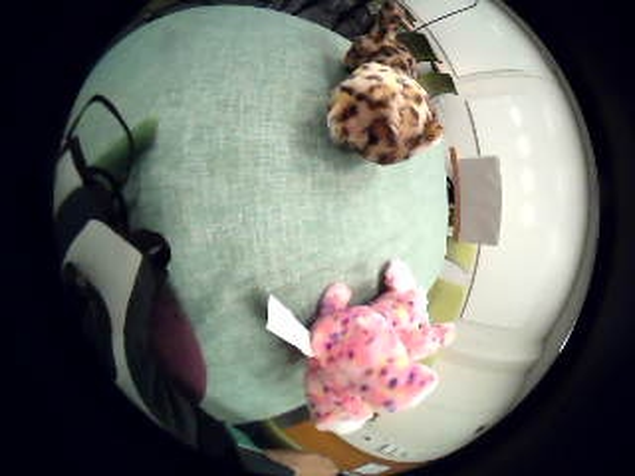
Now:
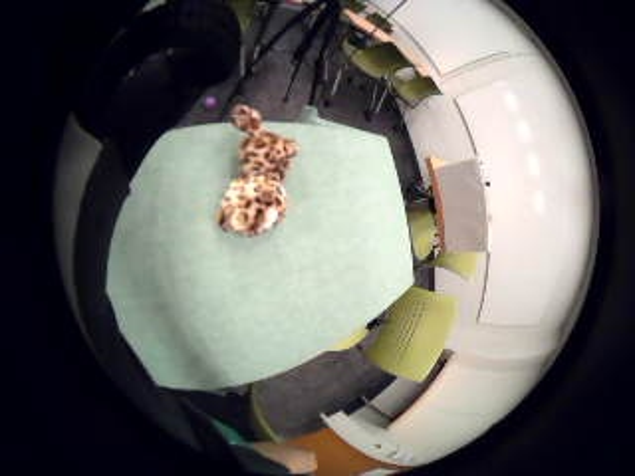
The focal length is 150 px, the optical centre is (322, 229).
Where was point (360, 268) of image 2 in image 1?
[432, 239]
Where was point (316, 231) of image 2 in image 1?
[418, 184]
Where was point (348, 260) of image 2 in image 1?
[429, 227]
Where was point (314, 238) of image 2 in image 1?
[417, 193]
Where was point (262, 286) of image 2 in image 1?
[379, 248]
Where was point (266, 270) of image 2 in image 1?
[386, 223]
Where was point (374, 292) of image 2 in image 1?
[432, 267]
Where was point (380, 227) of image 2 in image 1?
[441, 199]
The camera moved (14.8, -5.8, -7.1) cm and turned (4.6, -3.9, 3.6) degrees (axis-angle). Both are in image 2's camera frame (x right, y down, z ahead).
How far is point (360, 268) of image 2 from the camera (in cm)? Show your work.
Match in image 1: (432, 239)
Lens distortion: too large to triangulate
Depth ≈ 29.8 cm
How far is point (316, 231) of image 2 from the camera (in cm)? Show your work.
Match in image 1: (418, 184)
Lens distortion: too large to triangulate
Depth ≈ 24.2 cm
